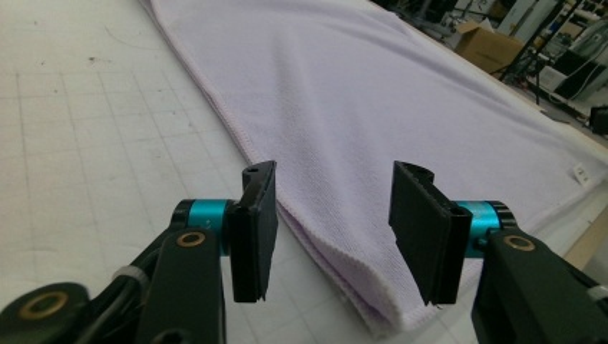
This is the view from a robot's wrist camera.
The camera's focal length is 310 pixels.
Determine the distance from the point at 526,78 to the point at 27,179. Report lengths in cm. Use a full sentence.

The segment joining the point at 526,78 and the point at 27,179 has a length of 347.5 centimeters.

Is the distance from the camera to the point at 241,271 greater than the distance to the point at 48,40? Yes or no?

no

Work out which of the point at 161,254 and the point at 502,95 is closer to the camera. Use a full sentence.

Of the point at 161,254 and the point at 502,95, the one in front from the camera's view is the point at 161,254.

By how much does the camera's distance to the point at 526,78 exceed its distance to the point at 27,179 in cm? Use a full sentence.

The range offset of the point at 526,78 beyond the point at 27,179 is 262.8 centimeters.

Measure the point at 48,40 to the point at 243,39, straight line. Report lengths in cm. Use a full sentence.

The distance of the point at 48,40 from the point at 243,39 is about 15.2 centimeters.

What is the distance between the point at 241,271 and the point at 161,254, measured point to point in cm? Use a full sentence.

The segment joining the point at 241,271 and the point at 161,254 has a length of 1.9 centimeters.

